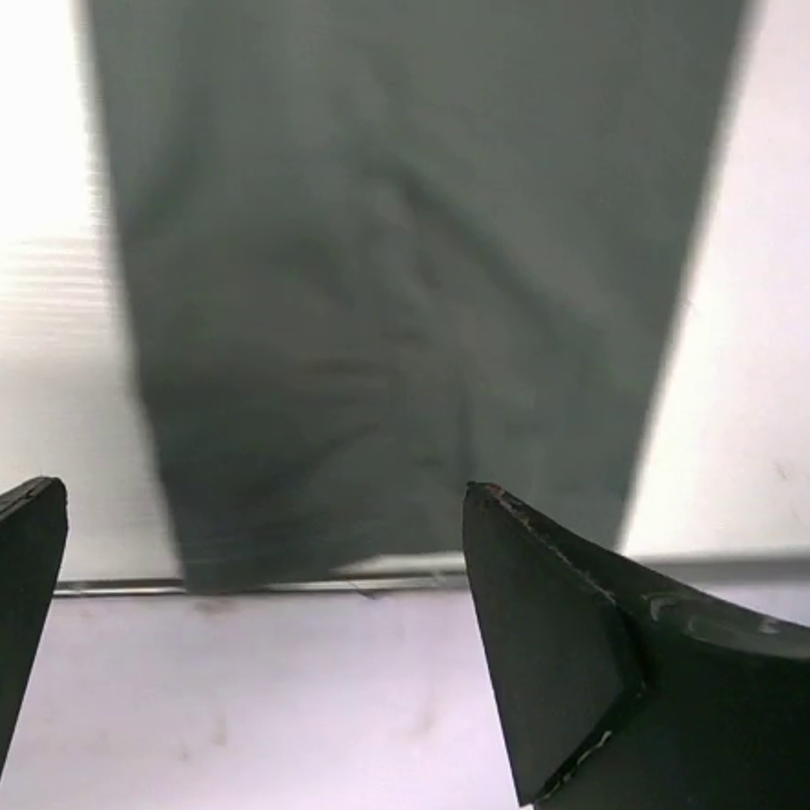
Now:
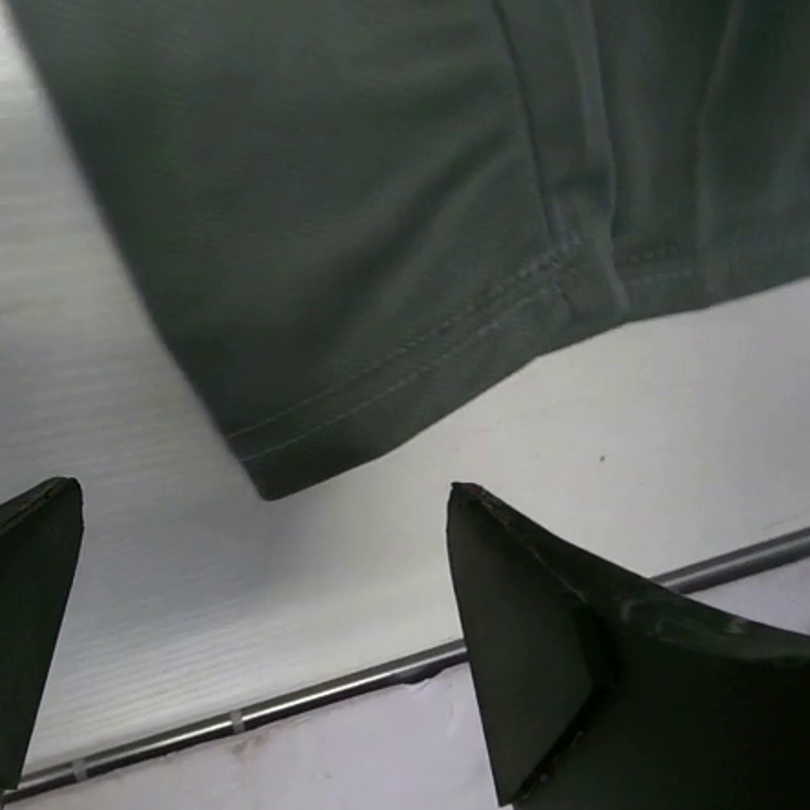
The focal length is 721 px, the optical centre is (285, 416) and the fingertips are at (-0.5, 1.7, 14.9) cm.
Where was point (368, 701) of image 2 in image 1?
[325, 600]
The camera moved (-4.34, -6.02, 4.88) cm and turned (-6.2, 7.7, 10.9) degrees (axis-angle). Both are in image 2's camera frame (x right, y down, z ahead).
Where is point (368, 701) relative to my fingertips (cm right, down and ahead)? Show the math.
Same point in image 1: (325, 600)
Lens distortion: small
Without the rotation = (325, 600) rotated by (6.2, -7.7, -10.9) degrees = (255, 518)
Parallax in y = 518 - 701 = -183 px
Pixels from centre = 518 - 416 = 102 px
Depth = (focal length * move down - pixels from centre * move ahead) / parallax = (721 * (-6.02) - 102 * 4.88) / (-183) = (-4340.42 - 497.76) / (-183) = -4838.18 / (-183) = 26.4 cm
Right of the camera = (x - centre x) * depth / focal length = (368 - 285) * 26.4 / 721 = 3.0 cm
Down from the camera = (y - centre y) * depth / focal length = (701 - 416) * 26.4 / 721 = 10.4 cm
Offset = (right, down, depth) - fingertips = (3.0, 10.4, 26.4) - (-0.5, 1.7, 14.9) = (3.5, 8.7, 11.5) cm
Is that point where the fingertips would close? no
